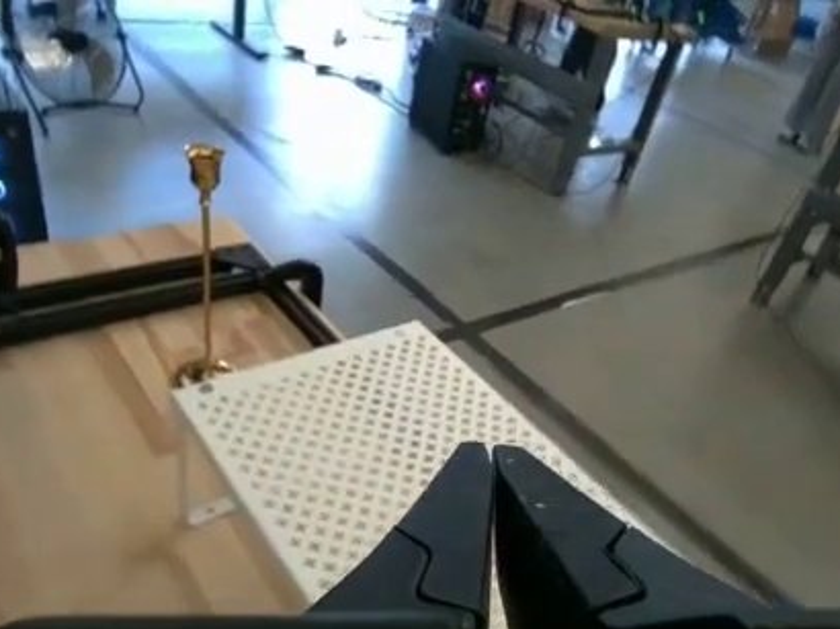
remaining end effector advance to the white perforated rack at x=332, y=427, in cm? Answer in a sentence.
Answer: Counting only the direction the gripper points, the white perforated rack at x=332, y=427 is ahead of the jaw tips by 32.7 centimeters.
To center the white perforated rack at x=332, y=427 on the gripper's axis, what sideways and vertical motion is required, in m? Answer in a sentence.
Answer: The alignment correction needed for the white perforated rack at x=332, y=427 in the end effector's frame is 0.088 meters to the left and 0.149 meters down.
